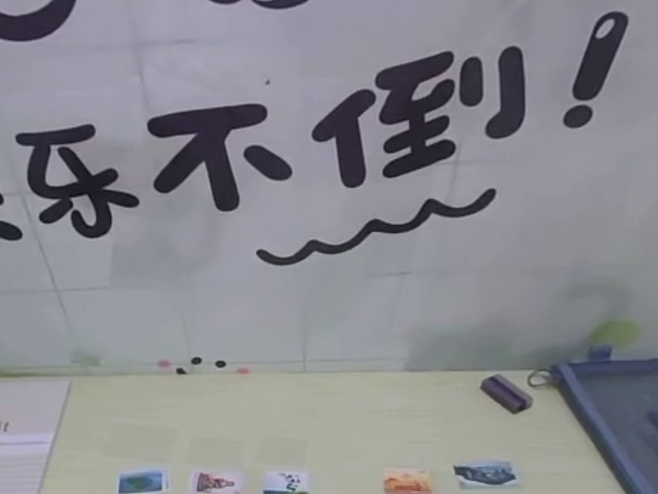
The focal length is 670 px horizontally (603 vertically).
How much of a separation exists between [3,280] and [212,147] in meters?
0.25

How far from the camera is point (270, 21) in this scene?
0.47m

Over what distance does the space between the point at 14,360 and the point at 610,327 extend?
0.60 metres

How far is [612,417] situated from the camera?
63.0 centimetres

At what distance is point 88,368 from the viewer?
676 mm

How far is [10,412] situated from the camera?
24.58 inches

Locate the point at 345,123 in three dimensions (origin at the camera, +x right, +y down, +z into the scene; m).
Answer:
(0.009, -0.097, 0.518)

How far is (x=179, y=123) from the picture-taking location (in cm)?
51.3

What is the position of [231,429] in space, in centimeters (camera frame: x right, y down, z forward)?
(-9.4, 19.7, 62.8)

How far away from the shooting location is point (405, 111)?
0.52m

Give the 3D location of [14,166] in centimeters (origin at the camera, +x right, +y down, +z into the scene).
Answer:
(-25.4, -7.4, 52.1)

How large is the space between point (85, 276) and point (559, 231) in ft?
1.36

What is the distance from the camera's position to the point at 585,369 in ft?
2.23

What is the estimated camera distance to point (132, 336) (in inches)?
25.66

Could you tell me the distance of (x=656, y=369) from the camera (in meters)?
0.69
